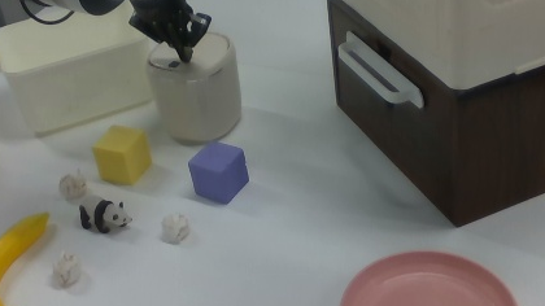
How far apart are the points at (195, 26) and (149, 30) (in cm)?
8.0
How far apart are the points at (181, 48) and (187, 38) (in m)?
0.025
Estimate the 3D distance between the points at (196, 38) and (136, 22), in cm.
9.3
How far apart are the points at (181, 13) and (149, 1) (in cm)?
6.0
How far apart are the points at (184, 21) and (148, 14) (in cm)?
5.8
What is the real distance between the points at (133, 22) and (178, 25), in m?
0.076
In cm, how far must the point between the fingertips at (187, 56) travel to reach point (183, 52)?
2.8
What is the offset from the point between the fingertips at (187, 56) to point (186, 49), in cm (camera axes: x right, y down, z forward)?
0.0, -0.8, -2.8
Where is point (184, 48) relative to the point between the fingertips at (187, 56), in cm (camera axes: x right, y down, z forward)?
-0.1, -1.0, -3.0
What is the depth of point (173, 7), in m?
1.077
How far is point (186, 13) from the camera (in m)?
1.109
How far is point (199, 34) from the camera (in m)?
1.126
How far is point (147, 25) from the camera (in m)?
1.163
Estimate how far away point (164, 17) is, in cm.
108.2
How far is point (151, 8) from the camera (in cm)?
106.4
